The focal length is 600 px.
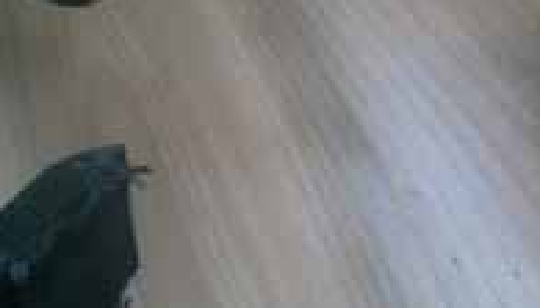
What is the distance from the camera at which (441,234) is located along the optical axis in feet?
0.596

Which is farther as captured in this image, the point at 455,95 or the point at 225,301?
the point at 455,95

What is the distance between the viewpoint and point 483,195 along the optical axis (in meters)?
0.185

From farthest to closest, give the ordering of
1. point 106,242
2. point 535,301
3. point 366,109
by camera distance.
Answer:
point 366,109, point 535,301, point 106,242

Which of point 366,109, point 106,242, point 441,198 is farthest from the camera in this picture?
point 366,109

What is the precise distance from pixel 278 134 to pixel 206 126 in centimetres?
2.6

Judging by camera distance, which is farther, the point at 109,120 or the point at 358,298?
the point at 109,120

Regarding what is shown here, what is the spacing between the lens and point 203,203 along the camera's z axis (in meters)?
0.200

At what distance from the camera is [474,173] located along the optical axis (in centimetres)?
19.0

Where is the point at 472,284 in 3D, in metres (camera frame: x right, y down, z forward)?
(0.059, 0.038, 0.173)

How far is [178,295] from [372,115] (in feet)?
0.285

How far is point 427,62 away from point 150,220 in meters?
0.111

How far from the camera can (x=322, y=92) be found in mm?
214

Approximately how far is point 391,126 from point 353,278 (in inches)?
2.16

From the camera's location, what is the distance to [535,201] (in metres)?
0.182

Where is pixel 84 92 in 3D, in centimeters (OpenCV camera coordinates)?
(-6.9, -2.3, 23.1)

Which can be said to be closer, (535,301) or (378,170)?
(535,301)

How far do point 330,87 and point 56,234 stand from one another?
154 millimetres

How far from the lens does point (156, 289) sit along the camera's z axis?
0.614 feet

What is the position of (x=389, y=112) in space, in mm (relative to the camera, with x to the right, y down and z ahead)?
(41, -14, 206)

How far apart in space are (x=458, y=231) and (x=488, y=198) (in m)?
0.015

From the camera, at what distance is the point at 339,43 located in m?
0.224

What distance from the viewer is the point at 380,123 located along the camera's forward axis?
204 millimetres
